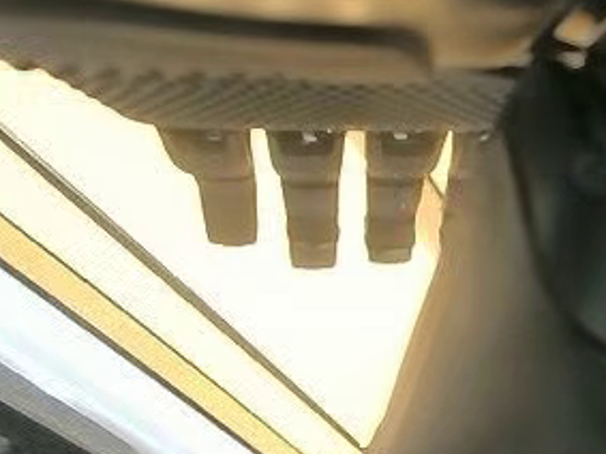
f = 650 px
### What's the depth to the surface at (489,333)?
5.7 centimeters

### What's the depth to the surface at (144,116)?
8.4 centimeters

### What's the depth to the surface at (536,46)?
5.7 centimeters

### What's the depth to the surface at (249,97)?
7.6 centimeters

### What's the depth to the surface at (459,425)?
6.1 centimeters

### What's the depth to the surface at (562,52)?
5.6 centimeters

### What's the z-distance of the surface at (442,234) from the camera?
6.3 centimeters

